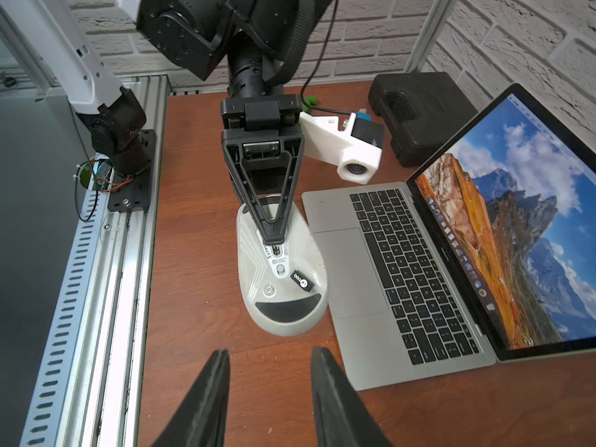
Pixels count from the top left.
Need depth of the surface at (x=32, y=114) from the camera. (Unit: centimeters) A rough figure will do. Leave out the unit.
50
Not the pixel distance, the real one: how far is the surface at (x=552, y=76) from the surface at (x=187, y=307)? (Unit: centimeters) A rough figure will do. Leave out the unit.
73
Please verify whether the lens is less than 30 centimeters from the surface at (x=567, y=37).
nope
Find the real distance, not the image one, between the surface at (x=32, y=114) and the surface at (x=16, y=409). (Unit: centimeters) A rough figure will do. Leave out the unit.
56
dist the surface at (x=476, y=185) to the surface at (x=567, y=37)? (Unit: centimeters) A rough figure will do. Leave out the unit.
32
